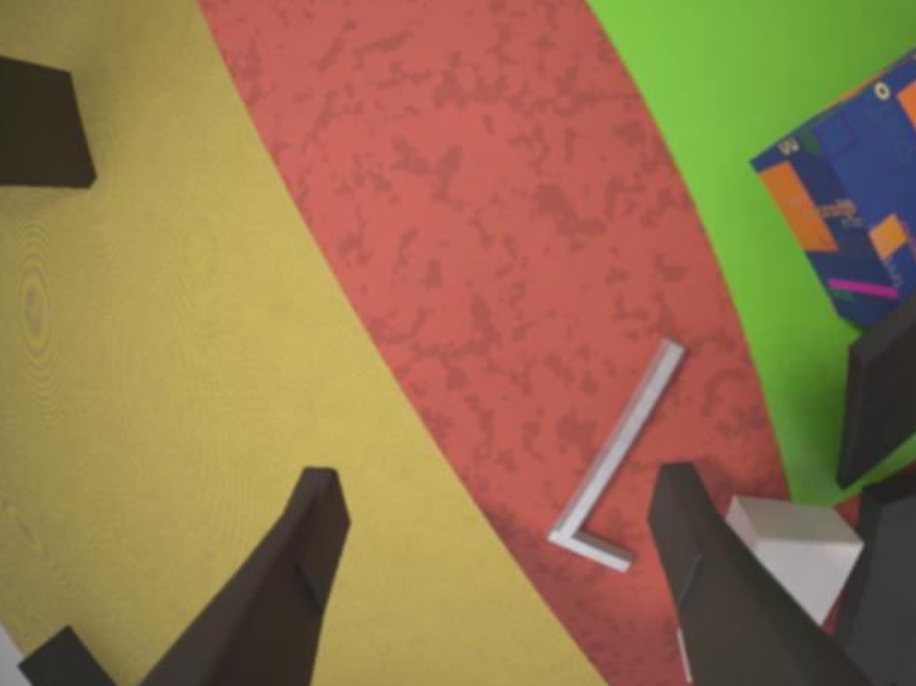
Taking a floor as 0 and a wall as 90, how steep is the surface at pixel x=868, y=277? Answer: ~90°
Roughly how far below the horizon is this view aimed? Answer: ~73°
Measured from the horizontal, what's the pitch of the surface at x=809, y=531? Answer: ~90°
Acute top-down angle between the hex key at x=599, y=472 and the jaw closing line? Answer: ~64°
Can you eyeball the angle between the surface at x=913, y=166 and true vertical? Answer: ~90°
